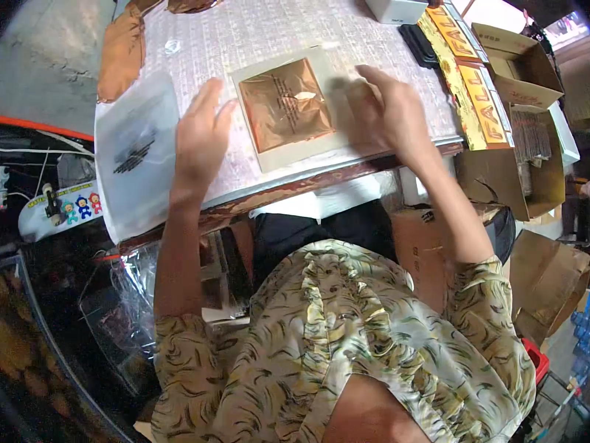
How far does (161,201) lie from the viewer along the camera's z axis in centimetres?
32.9

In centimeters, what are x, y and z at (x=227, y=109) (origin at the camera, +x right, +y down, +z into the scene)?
(-9.0, -14.9, 26.9)

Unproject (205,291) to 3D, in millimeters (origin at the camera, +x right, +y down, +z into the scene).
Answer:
(-323, 252, 748)

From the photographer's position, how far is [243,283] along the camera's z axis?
2.539ft

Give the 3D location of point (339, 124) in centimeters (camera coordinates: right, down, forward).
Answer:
(7.0, -15.2, 32.9)

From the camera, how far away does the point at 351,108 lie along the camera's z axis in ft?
1.07

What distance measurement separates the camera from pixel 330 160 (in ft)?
1.08

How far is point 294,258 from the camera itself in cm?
47.1

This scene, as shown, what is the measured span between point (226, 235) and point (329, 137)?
22.86 inches

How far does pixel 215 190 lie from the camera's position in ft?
1.11

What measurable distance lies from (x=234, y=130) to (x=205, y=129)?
95mm

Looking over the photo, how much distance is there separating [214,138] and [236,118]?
0.10 metres

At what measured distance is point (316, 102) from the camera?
0.32 meters

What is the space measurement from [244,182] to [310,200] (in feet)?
0.82

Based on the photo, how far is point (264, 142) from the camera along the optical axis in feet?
1.09

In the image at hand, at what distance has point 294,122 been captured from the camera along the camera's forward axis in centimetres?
32.3
